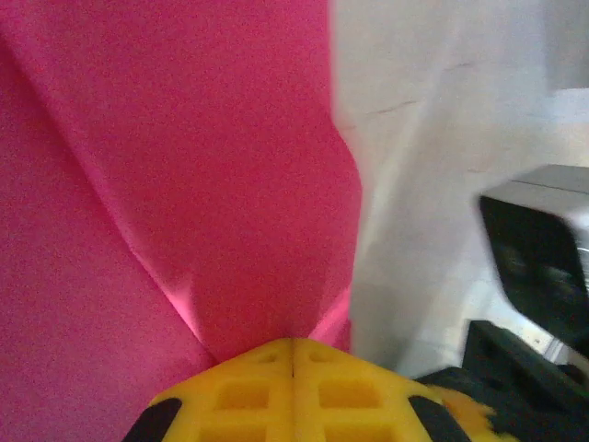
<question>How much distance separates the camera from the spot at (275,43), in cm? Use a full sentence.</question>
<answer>In this image, the depth of the spot at (275,43) is roughly 7.6 centimetres.</answer>
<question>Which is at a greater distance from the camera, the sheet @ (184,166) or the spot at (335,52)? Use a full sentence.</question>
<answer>Of the sheet @ (184,166) and the spot at (335,52), the camera is farther from the spot at (335,52).</answer>
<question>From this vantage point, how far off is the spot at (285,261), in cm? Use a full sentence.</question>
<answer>From the viewpoint of this photo, the spot at (285,261) is 8.9 centimetres away.</answer>
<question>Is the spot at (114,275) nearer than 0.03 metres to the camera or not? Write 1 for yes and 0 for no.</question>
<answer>0</answer>
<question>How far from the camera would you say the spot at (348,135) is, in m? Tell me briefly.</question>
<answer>The depth of the spot at (348,135) is 0.099 metres.</answer>
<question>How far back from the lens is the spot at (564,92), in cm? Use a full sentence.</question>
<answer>Looking through the camera, the spot at (564,92) is about 26.5 centimetres away.</answer>
